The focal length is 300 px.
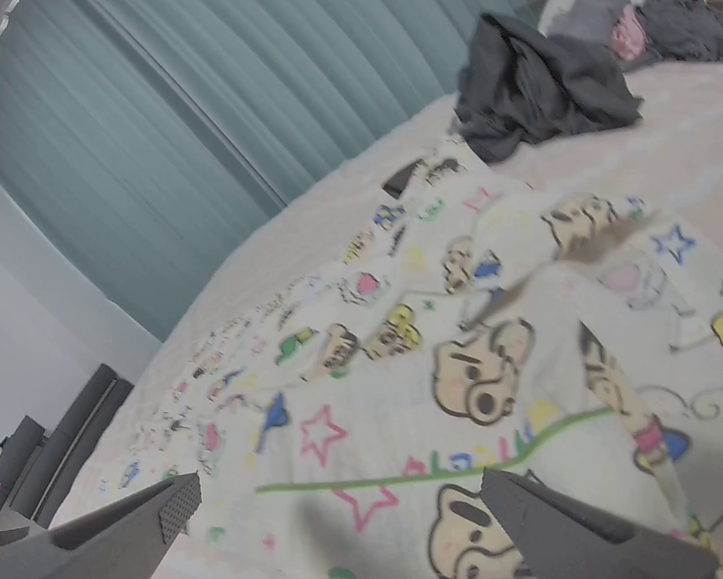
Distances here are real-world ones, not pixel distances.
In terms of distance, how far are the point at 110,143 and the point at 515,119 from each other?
79.74 inches

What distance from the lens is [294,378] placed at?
224mm

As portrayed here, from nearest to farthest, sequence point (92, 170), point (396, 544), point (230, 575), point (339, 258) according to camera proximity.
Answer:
point (396, 544), point (230, 575), point (339, 258), point (92, 170)

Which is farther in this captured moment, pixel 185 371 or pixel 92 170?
pixel 92 170

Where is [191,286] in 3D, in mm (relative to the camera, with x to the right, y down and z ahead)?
(-1171, -40, 1889)

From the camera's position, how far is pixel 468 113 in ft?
1.443

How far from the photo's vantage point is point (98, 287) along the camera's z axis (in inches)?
72.47

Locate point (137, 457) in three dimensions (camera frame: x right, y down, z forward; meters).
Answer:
(-0.278, 0.204, 0.276)

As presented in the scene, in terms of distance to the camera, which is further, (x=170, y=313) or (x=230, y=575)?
(x=170, y=313)

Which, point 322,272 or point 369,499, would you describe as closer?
point 369,499

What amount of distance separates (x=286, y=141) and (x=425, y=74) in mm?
738

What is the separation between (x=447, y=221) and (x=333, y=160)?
55.41 inches

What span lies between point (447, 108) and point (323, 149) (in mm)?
788

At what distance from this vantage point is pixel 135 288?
1.872m

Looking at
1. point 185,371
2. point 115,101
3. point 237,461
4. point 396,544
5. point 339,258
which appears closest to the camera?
point 396,544

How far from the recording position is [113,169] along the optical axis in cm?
141.2

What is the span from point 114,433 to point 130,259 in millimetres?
1673

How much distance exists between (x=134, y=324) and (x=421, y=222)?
2.598 m

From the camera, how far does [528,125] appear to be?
0.290m

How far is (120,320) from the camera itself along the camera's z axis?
1.918 metres

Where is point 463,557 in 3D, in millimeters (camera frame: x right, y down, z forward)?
(33, 79, 68)

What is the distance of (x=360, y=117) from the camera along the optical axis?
4.467 ft

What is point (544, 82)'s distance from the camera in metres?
0.244
